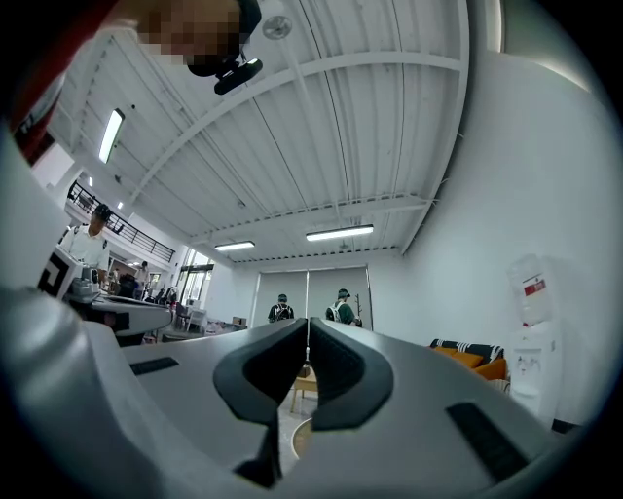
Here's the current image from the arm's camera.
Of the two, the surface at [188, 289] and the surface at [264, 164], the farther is the surface at [188, 289].
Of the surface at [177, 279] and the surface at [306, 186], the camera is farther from the surface at [177, 279].
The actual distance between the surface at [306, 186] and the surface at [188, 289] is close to 7.41 m.
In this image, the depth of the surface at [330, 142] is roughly 1.46 m.
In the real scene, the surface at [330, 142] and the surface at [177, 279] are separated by 9.07 m, point to point.
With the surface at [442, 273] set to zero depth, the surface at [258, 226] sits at 0.95 m.
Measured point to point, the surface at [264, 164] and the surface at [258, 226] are 1.32 m apart.
